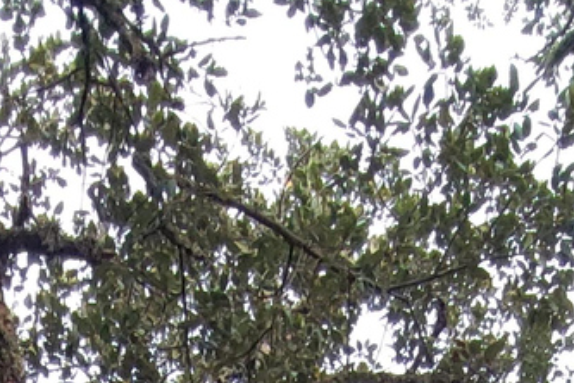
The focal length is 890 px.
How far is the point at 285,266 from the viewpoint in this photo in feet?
14.3

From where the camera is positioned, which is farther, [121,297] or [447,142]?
[121,297]

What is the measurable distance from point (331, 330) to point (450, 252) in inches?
25.8

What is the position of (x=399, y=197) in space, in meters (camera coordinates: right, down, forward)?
(0.52, 0.03, 4.35)

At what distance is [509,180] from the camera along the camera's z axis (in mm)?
4043

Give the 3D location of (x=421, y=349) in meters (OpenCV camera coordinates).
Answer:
(0.64, 0.76, 4.35)

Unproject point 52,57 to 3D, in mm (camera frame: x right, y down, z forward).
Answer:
(-1347, -769, 5029)

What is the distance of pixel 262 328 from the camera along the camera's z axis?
3976 mm

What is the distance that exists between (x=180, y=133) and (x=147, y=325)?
5.48 feet

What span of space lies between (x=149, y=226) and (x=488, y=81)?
1.63 m

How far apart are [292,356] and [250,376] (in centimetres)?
22

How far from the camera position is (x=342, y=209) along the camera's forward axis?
14.8 ft

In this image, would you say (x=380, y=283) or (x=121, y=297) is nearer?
(x=380, y=283)

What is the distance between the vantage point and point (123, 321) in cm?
425

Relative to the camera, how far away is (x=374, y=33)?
3918 mm

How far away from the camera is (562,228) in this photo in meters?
4.08

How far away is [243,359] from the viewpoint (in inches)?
163

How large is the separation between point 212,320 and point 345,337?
2.39 ft

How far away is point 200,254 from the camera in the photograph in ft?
14.3

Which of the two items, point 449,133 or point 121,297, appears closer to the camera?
point 449,133

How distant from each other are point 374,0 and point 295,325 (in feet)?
4.83
